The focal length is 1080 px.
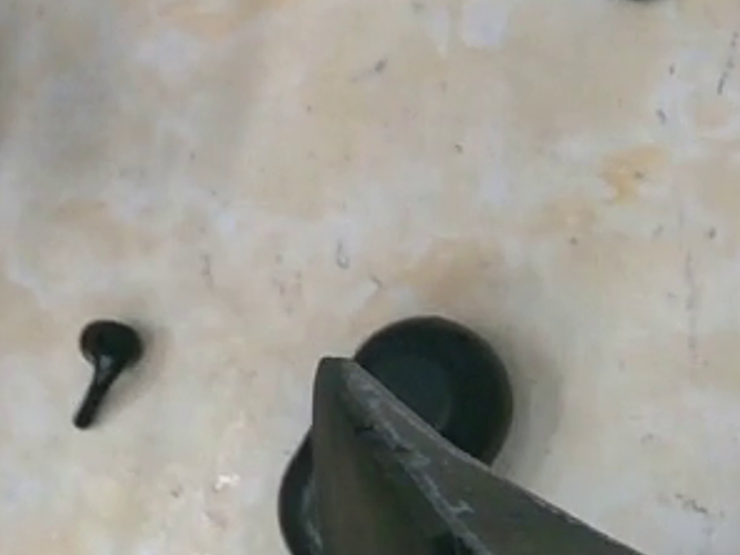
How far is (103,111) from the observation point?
0.323 m

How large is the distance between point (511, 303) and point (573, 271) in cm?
1.6

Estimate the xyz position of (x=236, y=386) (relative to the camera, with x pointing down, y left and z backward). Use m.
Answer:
(0.029, 0.036, -0.286)

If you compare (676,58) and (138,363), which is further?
(138,363)

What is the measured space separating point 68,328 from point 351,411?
0.663ft

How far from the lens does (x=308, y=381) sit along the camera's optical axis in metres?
0.280

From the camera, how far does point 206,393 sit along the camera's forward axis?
289 mm

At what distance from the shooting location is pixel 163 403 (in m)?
0.292

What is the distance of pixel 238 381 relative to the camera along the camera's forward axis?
0.286 m

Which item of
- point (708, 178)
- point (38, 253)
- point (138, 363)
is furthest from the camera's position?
point (38, 253)

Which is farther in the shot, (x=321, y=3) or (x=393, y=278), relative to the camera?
(x=321, y=3)

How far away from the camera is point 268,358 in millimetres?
285

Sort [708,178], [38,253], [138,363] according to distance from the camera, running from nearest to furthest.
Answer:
[708,178] → [138,363] → [38,253]

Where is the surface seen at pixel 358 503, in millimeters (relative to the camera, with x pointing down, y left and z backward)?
(24, 2, -117)

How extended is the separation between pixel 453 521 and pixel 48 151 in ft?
0.864

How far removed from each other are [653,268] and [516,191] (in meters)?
0.037

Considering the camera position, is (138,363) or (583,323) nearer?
(583,323)

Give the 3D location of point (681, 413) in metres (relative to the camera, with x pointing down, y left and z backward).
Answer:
(0.029, -0.066, -0.251)

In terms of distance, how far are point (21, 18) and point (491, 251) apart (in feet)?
0.586

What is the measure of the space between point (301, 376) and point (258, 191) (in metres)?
0.054

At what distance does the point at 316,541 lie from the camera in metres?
0.248

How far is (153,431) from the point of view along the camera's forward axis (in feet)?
0.954

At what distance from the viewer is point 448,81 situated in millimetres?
288
